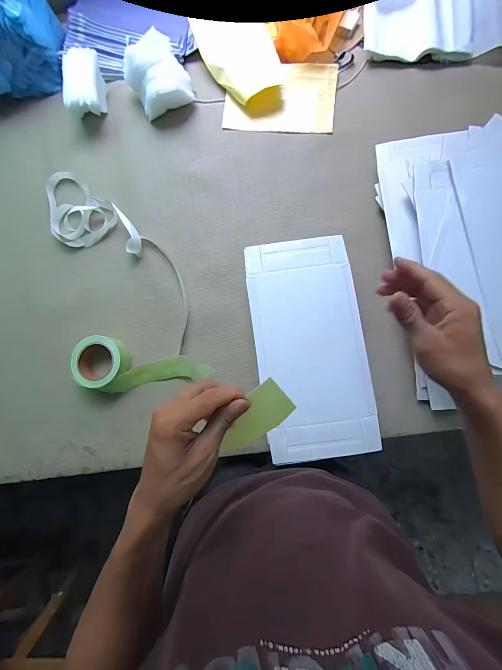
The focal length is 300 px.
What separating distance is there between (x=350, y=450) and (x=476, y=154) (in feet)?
2.045

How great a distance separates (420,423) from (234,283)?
1.633ft

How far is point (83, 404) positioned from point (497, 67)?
49.77 inches

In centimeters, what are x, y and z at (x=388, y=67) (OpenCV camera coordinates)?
(33.8, -65.7, 74.4)

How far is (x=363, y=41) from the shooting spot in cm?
72.7

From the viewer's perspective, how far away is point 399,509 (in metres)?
1.217

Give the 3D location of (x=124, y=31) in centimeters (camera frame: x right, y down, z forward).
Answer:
(-32.1, -76.7, 76.3)

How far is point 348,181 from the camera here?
0.710m

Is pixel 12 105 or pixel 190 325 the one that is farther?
pixel 12 105

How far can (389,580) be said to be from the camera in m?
0.266

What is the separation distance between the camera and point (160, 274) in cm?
70.7

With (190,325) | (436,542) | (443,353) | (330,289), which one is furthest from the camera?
(436,542)

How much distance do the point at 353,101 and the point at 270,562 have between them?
3.078ft

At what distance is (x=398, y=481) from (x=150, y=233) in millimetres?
1285

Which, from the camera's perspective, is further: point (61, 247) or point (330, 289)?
point (61, 247)

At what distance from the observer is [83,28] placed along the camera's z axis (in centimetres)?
75.0

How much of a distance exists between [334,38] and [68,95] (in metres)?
0.643

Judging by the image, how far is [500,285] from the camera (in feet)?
1.758

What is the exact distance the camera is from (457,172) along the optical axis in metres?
0.582

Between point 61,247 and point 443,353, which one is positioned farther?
point 61,247

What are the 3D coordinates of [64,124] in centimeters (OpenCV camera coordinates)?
(-47.9, -54.0, 77.7)

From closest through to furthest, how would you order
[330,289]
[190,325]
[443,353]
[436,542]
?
[443,353] → [330,289] → [190,325] → [436,542]

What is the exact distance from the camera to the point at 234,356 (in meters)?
0.687
